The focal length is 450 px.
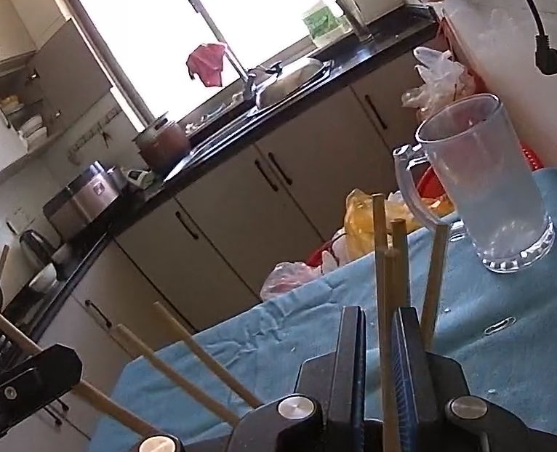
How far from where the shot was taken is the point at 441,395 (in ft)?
0.26

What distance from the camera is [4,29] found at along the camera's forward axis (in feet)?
5.74

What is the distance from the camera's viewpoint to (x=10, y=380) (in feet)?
0.48

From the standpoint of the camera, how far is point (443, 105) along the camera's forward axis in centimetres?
108.3

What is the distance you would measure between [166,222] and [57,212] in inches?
19.55

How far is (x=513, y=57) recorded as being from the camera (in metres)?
0.68

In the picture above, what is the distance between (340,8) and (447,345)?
1.65 m

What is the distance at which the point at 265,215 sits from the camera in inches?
62.52

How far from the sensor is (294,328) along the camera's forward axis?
0.52 m

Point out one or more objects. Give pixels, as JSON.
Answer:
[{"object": "chopstick", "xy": [382, 283]}]

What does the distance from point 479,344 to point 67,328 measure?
52.93 inches

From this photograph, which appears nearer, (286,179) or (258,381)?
(258,381)

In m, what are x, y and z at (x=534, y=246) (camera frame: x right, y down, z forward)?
(0.232, 0.021, 0.361)

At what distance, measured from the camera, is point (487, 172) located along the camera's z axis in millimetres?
334

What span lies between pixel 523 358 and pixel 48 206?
181.5cm

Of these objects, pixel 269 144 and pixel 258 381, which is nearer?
pixel 258 381

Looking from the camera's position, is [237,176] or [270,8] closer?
[237,176]

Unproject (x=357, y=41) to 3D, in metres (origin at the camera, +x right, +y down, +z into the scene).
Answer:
(0.293, -0.735, 1.649)
